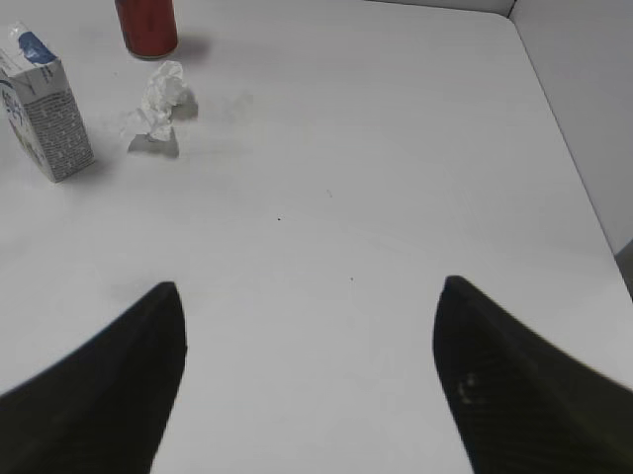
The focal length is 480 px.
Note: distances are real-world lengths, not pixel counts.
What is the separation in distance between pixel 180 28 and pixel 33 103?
0.250m

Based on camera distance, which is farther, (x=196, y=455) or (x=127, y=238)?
(x=127, y=238)

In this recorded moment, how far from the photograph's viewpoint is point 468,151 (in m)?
0.473

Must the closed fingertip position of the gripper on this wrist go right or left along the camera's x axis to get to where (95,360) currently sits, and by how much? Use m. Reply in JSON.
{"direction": "left", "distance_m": 0.037}

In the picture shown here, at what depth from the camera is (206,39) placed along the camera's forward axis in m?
0.543

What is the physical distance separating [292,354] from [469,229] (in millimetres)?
187

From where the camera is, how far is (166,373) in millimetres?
106

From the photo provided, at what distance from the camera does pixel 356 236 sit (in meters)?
0.397

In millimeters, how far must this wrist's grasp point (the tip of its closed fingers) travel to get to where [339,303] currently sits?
241

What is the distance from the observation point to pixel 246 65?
522 mm

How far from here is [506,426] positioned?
0.277 ft

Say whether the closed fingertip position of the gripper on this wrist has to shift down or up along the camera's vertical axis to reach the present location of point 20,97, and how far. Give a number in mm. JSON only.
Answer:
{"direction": "up", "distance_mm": 109}

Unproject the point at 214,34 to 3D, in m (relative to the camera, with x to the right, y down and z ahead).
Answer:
(-0.118, -0.209, 0.551)

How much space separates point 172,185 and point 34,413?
35.8 centimetres

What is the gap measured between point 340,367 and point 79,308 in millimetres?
184

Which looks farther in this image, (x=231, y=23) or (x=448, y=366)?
(x=231, y=23)

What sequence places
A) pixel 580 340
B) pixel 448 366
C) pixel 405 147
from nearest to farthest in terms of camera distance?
1. pixel 448 366
2. pixel 580 340
3. pixel 405 147

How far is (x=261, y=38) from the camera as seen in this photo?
55.6 cm

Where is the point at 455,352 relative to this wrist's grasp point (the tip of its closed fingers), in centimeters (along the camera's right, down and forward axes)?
(3.1, 0.4, -1.3)

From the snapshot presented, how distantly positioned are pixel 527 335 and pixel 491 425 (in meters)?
0.018

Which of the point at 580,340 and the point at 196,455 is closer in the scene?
the point at 196,455

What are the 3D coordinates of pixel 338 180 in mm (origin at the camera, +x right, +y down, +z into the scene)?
(18, -35, 434)

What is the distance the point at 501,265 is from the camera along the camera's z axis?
0.394 meters

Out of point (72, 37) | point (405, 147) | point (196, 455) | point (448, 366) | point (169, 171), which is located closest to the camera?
point (448, 366)

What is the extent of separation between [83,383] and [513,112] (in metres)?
0.521

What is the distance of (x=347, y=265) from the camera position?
0.379m

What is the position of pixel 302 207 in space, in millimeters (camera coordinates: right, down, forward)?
(-14, -9, 410)
